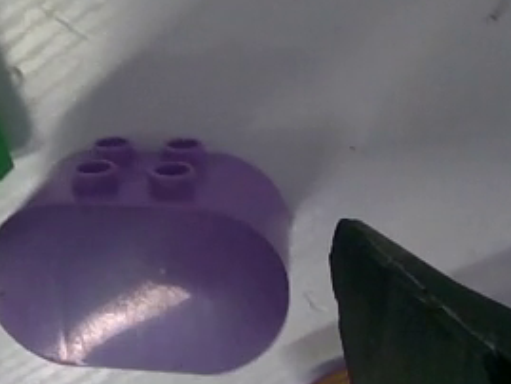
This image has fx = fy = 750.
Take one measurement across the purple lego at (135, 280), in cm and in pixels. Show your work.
Real size ≈ 4.6 cm
Edges: (133, 368), (139, 151)
Size in pixels = √((139 - 133)² + (368 - 151)²) = 217 px
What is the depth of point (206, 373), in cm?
14.8
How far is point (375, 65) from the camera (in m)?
0.16
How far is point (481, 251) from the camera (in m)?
0.17
